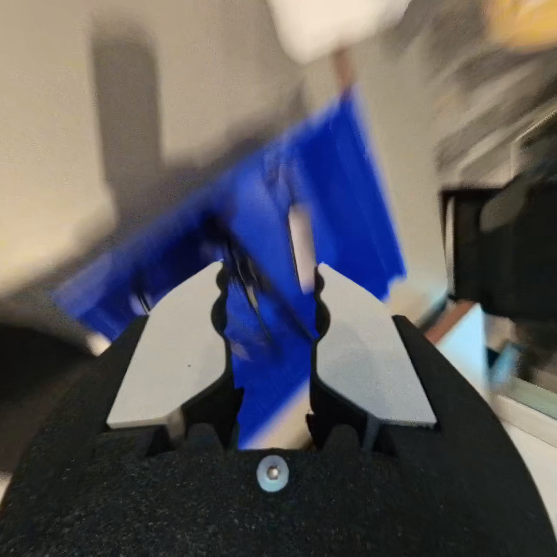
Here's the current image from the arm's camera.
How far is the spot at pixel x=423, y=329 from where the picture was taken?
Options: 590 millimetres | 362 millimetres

590 millimetres

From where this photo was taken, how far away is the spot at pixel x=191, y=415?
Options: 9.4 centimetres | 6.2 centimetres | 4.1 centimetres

6.2 centimetres

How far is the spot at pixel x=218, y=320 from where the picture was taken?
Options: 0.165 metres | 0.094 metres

0.094 metres

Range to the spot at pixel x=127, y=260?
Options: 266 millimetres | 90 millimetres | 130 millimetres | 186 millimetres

266 millimetres

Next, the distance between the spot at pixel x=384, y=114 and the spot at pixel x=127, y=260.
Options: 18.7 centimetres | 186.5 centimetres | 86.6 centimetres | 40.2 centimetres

40.2 centimetres

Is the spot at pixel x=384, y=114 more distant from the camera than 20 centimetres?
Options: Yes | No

Yes

